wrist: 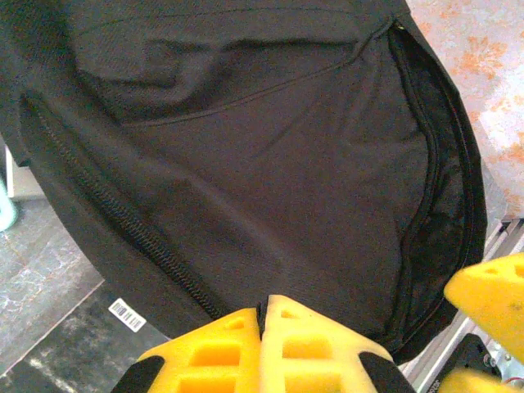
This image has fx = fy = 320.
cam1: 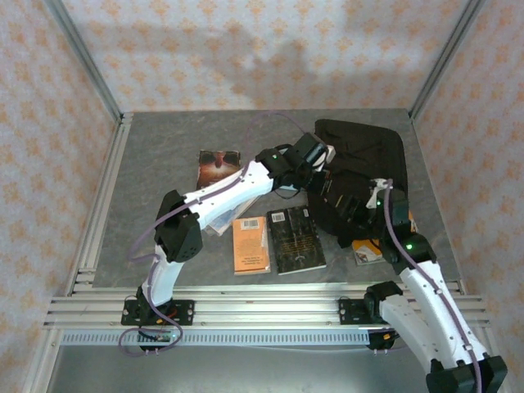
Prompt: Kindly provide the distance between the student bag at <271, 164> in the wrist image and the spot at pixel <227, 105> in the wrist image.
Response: 55 millimeters

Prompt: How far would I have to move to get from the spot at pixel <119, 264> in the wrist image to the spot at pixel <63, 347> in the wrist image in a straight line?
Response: 80 millimeters

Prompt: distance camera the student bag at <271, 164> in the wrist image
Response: 250 millimeters

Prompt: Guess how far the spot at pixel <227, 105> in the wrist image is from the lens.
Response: 239 millimeters

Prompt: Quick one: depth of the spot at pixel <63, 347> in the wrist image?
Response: 204 millimeters

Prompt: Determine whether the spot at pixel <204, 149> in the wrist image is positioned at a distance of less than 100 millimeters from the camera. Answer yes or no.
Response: no

